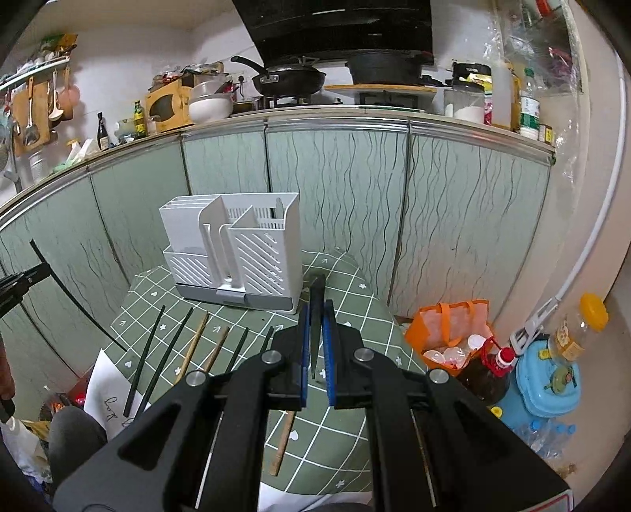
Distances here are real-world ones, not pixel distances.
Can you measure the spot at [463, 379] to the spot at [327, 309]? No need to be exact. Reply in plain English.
The direct distance between the spot at [463, 379] and the spot at [327, 309] works out to 58 centimetres.

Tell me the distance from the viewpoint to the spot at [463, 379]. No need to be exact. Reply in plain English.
From the lens, the spot at [463, 379] is about 46 centimetres away.

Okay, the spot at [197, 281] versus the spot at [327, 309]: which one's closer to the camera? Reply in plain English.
Of the spot at [197, 281] and the spot at [327, 309], the camera is closer to the spot at [327, 309].

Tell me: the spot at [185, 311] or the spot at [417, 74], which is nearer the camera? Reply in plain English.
In the depth comparison of the spot at [185, 311] and the spot at [417, 74], the closer one is the spot at [185, 311].

